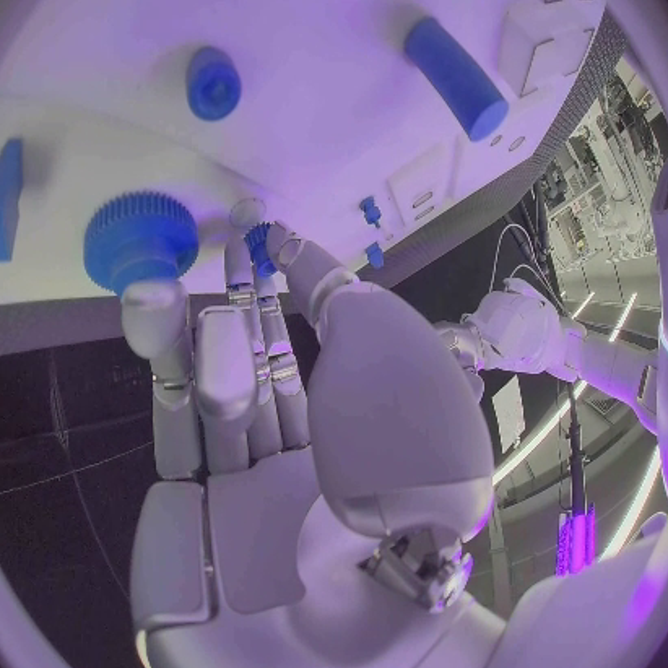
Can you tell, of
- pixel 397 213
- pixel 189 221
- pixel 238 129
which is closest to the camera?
pixel 238 129

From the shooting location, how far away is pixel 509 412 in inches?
40.13

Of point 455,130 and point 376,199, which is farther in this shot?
point 376,199

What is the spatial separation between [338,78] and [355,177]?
77 mm

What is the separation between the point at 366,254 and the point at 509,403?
127.4cm

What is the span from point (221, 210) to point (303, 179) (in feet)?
0.157

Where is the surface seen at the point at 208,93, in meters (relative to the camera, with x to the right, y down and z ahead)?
(-0.028, -0.043, 0.032)

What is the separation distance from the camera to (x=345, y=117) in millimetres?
79

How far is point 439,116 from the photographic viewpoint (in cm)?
10.5

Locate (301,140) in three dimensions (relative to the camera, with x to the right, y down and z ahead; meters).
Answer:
(-0.014, -0.069, 0.082)

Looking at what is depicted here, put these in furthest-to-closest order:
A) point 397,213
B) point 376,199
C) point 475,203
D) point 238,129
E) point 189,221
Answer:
point 475,203, point 397,213, point 376,199, point 189,221, point 238,129

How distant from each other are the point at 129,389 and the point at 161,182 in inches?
28.16

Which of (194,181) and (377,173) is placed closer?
(194,181)

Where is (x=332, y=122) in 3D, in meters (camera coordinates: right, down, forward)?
(0.000, -0.074, 0.079)

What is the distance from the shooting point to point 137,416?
488mm

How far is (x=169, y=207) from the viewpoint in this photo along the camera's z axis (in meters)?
0.077

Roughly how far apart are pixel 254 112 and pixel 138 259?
0.224 feet

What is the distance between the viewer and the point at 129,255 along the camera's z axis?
0.218ft

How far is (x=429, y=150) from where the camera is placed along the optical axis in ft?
0.445

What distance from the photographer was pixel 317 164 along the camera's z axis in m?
0.101

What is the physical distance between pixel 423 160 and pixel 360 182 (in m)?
0.054

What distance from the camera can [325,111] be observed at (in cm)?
7.2

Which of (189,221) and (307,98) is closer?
(307,98)
